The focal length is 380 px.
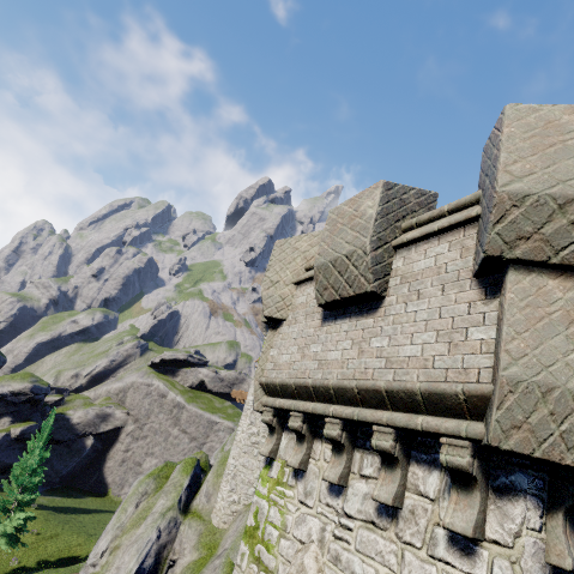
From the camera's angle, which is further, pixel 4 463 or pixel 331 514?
pixel 4 463

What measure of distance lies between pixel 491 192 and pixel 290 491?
17.3 ft

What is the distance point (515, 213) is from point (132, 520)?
22672 millimetres

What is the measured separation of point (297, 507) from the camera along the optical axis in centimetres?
586

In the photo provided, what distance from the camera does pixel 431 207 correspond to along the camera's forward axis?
20.8ft

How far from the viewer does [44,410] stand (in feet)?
169

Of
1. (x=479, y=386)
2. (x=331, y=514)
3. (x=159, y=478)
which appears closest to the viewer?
(x=479, y=386)

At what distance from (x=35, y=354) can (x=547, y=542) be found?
9410cm

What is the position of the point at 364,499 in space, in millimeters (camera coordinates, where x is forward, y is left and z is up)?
(4865, -1007, -2746)

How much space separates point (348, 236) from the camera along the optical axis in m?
5.98

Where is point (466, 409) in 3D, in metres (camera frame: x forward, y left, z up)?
(3.77, -1.79, -1.22)

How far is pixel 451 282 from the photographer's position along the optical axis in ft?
14.9

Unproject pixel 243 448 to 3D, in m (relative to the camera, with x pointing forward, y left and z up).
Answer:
(21.61, 2.46, -9.26)

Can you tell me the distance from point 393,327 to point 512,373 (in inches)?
69.7

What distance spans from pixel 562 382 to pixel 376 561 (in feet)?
9.56

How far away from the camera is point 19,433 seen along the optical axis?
46.1 meters

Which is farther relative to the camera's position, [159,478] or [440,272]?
[159,478]

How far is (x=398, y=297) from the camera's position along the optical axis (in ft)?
17.1

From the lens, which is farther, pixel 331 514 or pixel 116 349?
pixel 116 349

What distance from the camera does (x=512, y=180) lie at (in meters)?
3.82

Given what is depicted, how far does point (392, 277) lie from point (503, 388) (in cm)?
239

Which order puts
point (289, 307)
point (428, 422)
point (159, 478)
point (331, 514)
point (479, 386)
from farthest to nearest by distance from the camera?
point (159, 478)
point (289, 307)
point (331, 514)
point (428, 422)
point (479, 386)

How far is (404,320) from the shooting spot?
194 inches
